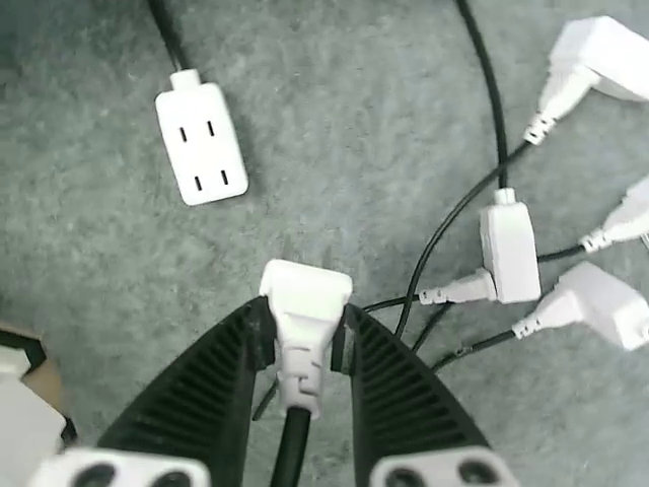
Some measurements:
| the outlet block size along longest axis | 2.2 in |
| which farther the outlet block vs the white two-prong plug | The outlet block |
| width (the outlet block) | 1.2 in |
